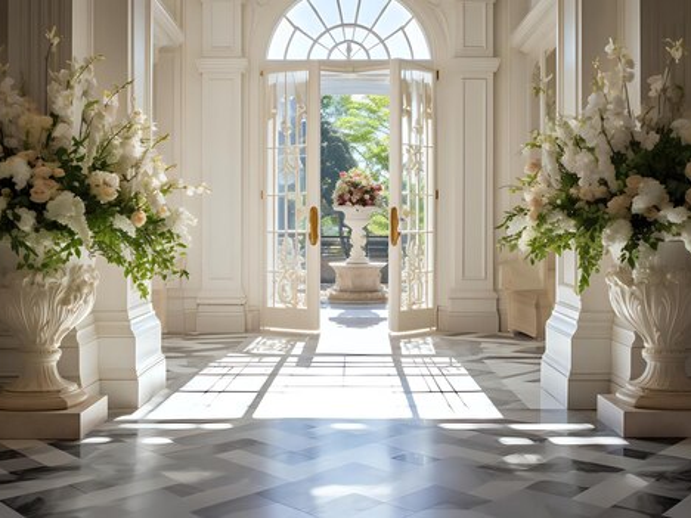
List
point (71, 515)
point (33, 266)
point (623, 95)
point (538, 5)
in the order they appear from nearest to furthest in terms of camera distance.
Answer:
point (71, 515)
point (33, 266)
point (623, 95)
point (538, 5)

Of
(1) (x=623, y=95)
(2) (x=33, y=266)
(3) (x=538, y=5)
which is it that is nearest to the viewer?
(2) (x=33, y=266)

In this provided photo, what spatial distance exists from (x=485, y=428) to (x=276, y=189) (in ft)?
16.2

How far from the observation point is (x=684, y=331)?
13.3 ft

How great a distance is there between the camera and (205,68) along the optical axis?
8.62 meters

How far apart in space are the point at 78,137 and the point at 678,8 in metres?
3.09

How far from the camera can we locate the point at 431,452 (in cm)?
379

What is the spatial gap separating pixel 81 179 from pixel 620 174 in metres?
2.39

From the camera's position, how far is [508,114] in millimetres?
8753

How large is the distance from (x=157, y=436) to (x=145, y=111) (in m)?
2.07

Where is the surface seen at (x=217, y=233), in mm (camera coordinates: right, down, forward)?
(-1236, -243, 8584)

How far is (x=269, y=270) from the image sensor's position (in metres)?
8.80

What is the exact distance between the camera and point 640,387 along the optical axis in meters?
4.21

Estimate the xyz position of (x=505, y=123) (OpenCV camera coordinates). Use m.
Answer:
(1.58, -1.34, 8.78)

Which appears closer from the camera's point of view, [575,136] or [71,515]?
[71,515]

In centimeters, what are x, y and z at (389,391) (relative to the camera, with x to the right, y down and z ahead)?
(26, 80, 536)

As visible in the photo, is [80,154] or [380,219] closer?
[80,154]

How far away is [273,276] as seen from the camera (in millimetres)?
8804

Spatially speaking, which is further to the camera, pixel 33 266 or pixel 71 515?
pixel 33 266

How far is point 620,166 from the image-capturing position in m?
3.94

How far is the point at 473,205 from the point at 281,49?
2.47 meters

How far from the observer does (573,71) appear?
4.99 meters

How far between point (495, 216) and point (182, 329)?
3273 millimetres
